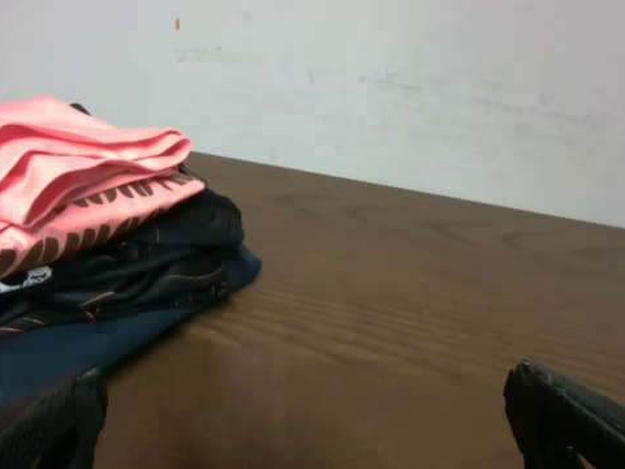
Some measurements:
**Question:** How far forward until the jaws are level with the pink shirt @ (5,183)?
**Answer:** 4.7 in.

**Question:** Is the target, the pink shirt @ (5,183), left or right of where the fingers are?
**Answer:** Should be left.

